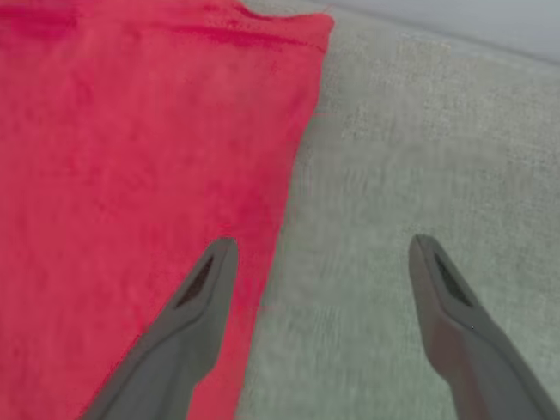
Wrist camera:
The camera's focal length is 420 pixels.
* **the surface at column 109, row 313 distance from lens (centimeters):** 16.8
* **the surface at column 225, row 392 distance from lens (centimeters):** 16.2
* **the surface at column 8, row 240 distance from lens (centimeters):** 17.3
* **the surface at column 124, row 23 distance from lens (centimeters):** 19.2
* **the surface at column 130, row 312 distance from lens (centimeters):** 16.8
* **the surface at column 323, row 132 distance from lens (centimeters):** 17.9
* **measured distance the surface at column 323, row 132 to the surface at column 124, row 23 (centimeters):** 10.4
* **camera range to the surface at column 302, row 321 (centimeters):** 16.6
